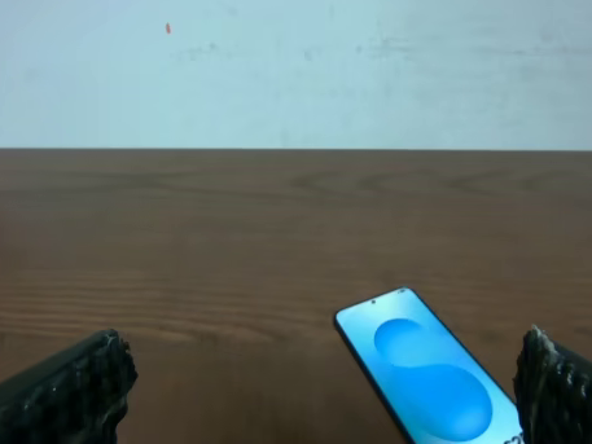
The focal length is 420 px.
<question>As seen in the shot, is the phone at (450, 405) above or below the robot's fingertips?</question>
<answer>In the shot, the phone at (450, 405) is below the robot's fingertips.</answer>
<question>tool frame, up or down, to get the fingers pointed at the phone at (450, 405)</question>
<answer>The gripper should go down.</answer>
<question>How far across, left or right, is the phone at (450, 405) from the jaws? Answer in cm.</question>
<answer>It's 7.9 centimeters to the right.</answer>
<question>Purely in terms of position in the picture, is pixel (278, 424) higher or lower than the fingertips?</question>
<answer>In the picture, pixel (278, 424) appears lower than the fingertips.</answer>
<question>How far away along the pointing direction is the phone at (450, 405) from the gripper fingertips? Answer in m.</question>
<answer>0.116 meters in the pointing direction.</answer>
